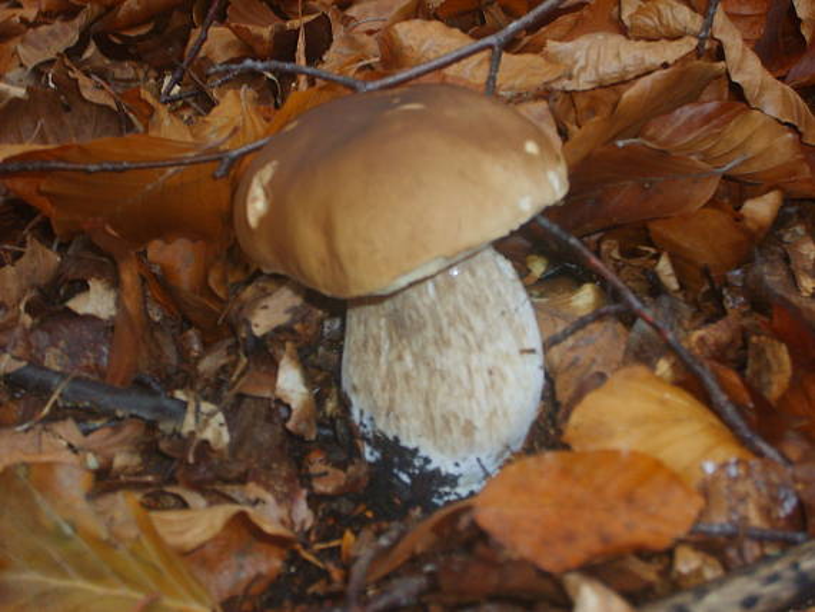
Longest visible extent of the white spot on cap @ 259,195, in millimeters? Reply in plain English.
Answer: From one end to the other, the white spot on cap @ 259,195 is roughly 19 mm.
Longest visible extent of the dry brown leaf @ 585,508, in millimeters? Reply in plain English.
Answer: From one end to the other, the dry brown leaf @ 585,508 is roughly 61 mm.
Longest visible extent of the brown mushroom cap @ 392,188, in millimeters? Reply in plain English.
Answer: From one end to the other, the brown mushroom cap @ 392,188 is roughly 90 mm.
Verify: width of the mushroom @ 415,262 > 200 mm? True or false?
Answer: false
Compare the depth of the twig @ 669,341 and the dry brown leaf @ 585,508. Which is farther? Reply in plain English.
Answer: Of the twig @ 669,341 and the dry brown leaf @ 585,508, the one farther from the camera is the twig.
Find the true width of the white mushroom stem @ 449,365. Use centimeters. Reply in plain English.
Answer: Width-wise, the white mushroom stem @ 449,365 comes in at 6.3 cm.
